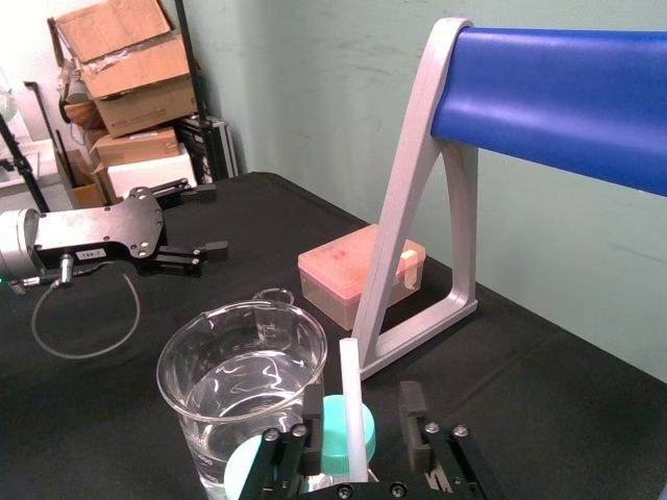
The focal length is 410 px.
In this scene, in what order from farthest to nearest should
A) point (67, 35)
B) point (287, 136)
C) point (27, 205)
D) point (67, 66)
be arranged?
point (67, 66) → point (67, 35) → point (287, 136) → point (27, 205)

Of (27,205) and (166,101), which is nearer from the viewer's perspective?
(27,205)

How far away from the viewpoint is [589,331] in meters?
0.676

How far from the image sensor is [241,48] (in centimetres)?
135.1

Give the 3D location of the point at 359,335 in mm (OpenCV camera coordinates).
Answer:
(18, 67, 345)

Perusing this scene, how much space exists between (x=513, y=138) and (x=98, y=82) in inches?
65.26

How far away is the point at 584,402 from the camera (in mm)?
335

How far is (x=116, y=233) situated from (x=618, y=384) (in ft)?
1.467

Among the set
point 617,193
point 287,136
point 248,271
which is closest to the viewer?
point 248,271

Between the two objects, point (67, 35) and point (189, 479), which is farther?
point (67, 35)

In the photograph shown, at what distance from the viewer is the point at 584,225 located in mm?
620

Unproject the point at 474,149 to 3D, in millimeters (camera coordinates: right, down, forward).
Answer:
(107, -84, 320)

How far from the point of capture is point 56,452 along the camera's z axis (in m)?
0.313

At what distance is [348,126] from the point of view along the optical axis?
1.027 metres

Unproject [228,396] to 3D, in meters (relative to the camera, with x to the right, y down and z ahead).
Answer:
(-0.072, 0.093, 0.271)

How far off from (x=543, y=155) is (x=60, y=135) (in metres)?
2.601

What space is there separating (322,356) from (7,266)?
26.6 cm

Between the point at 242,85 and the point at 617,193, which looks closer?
the point at 617,193

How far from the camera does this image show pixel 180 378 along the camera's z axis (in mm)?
243

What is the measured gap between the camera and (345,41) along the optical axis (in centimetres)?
92.2

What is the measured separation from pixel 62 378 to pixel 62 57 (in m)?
1.668

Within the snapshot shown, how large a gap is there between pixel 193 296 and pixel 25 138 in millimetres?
2241

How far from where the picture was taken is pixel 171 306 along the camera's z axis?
46.1cm
